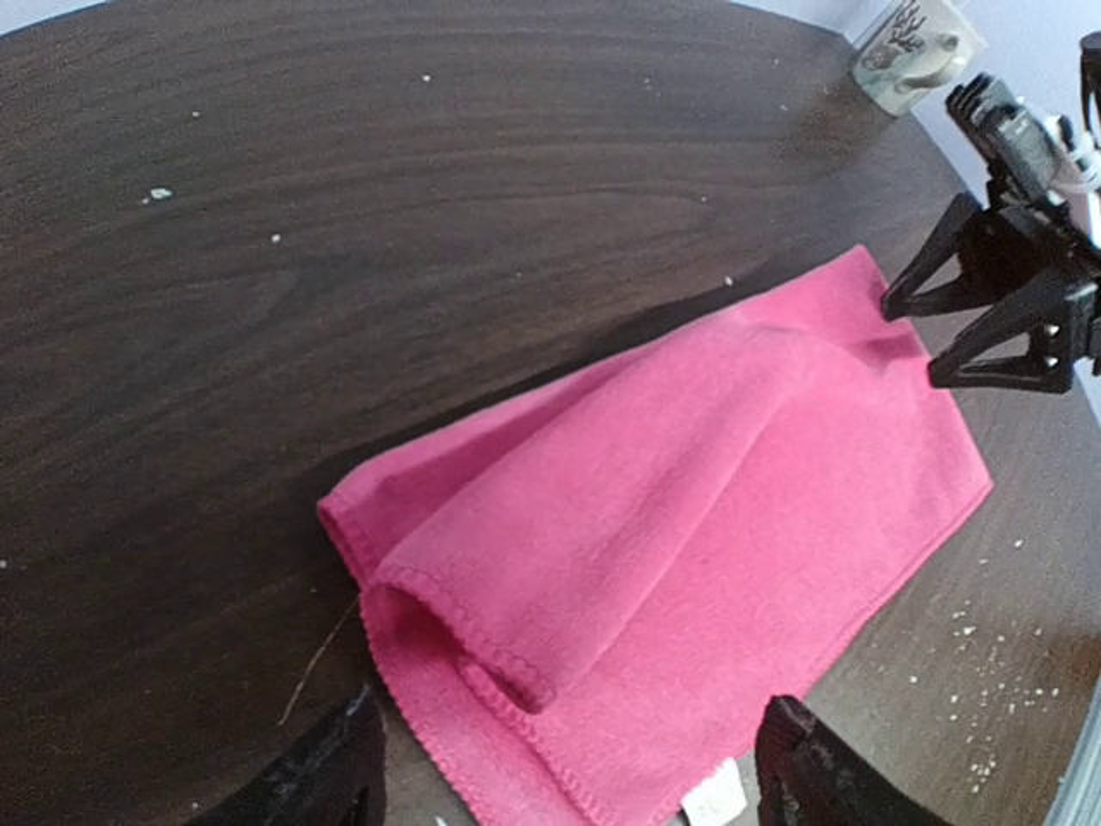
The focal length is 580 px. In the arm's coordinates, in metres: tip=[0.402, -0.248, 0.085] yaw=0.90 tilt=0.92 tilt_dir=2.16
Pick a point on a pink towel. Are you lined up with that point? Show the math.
Pink towel: pixel (637, 551)
Spot straight below the gripper: (489, 712)
Offset right in the image ≈ 0.034 m
Offset up in the image ≈ 0.045 m
Image right, in the arm's axes = (cos(yaw), sin(yaw)) = (cos(0.90), sin(0.90)) = (0.622, 0.783)
Image up, in the arm's axes = (-sin(yaw), cos(yaw)) = (-0.783, 0.622)
Move = offset right × image right + offset up × image up = 0.034 × (0.622, 0.783) + 0.045 × (-0.783, 0.622) = (-0.014, 0.055) m
New position = tip + move = (0.402, -0.248) + (-0.014, 0.055) = (0.388, -0.193) m
Length of the move = √((-0.014)² + 0.055²) = 0.057 m
Lined up (within 0.02 m)? 0.057 ≥ 0.02, so no
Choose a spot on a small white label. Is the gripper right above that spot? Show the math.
Small white label: pixel (716, 801)
Spot straight below the gripper: (489, 712)
Offset right in the image ≈ 0.083 m
Offset up in the image ≈ -0.036 m
Image right, in the arm's axes = (cos(yaw), sin(yaw)) = (cos(0.90), sin(0.90)) = (0.622, 0.783)
Image up, in the arm's axes = (-sin(yaw), cos(yaw)) = (-0.783, 0.622)
Move = offset right × image right + offset up × image up = 0.083 × (0.622, 0.783) + (-0.036) × (-0.783, 0.622) = (0.080, 0.043) m
New position = tip + move = (0.402, -0.248) + (0.080, 0.043) = (0.482, -0.205) m
Length of the move = √(0.080² + 0.043²) = 0.091 m
Lined up (within 0.02 m)? 0.091 ≥ 0.02, so no
